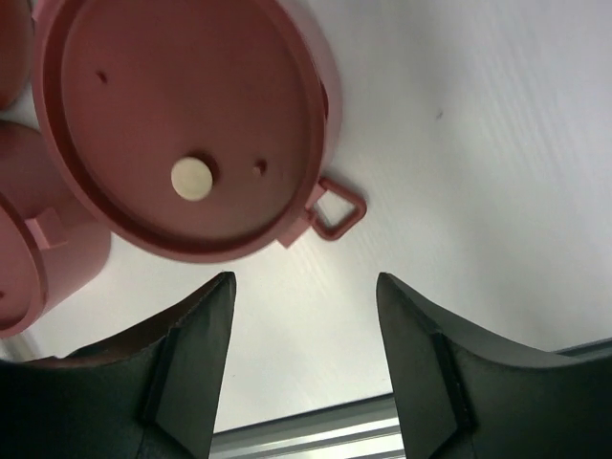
point <369, 358> depth (from camera): 29.5 centimeters
shallower of point <136, 41> and point <352, 142>: point <136, 41>
greater camera distance (point <323, 143>, point <121, 229>): point <121, 229>
point <594, 137>/point <197, 282> closer to camera: point <594, 137>
d(point <369, 358>, point <323, 143>): 19.3 centimeters
